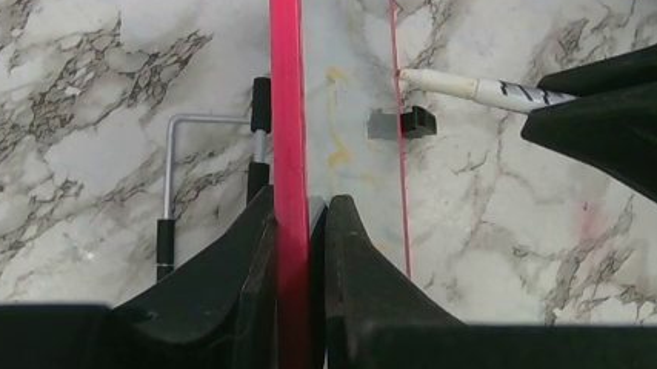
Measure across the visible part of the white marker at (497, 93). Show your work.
Physical size ~ 5.5 cm
Edge pixels: (399, 75), (553, 104)
Size in pixels = sqrt((553 - 399)**2 + (104 - 75)**2) = 157 px
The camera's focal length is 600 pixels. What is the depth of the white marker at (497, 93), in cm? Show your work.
Distance = focal length * physical size / size in pixels = 600 * 5.5 / 157 = 21.0 cm
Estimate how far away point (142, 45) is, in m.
0.375
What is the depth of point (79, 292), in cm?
33.6
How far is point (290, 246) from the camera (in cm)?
11.4
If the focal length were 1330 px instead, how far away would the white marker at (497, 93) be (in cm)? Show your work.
Distance = focal length * physical size / size in pixels = 1330 * 5.5 / 157 = 46.6 cm
